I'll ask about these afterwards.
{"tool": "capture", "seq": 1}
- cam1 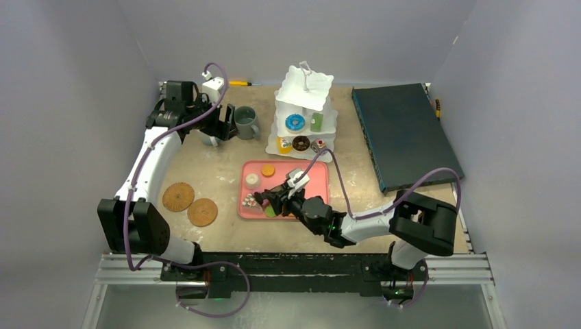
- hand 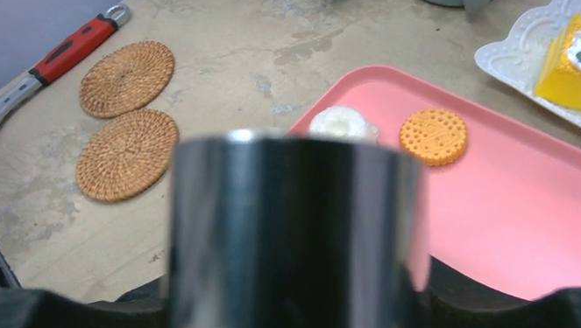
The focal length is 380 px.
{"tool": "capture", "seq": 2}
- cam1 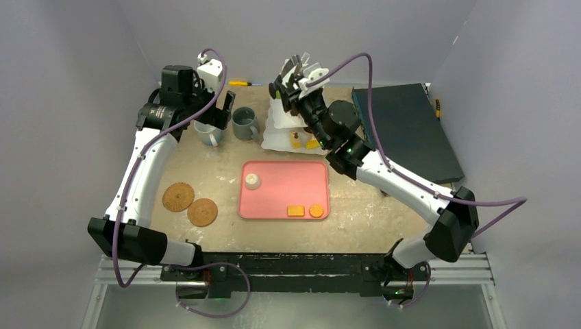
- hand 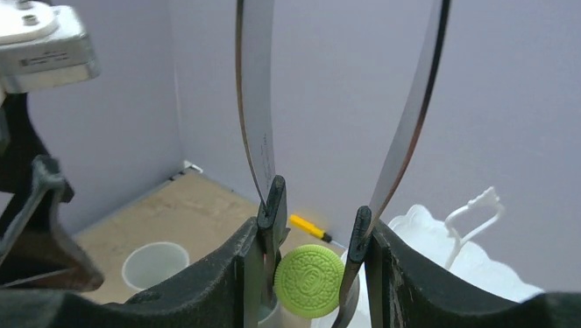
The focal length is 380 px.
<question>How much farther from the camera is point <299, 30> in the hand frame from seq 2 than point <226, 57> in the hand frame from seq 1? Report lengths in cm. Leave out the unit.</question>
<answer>19.5</answer>
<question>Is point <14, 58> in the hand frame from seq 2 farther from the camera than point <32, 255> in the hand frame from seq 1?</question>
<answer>No</answer>
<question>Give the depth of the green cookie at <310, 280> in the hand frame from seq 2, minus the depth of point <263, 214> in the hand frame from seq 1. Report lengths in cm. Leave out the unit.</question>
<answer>5.8</answer>
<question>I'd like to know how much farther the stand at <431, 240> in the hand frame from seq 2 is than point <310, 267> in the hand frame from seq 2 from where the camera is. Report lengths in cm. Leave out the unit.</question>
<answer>22.6</answer>
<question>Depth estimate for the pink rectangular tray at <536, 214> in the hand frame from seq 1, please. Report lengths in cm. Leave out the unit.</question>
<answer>22.9</answer>
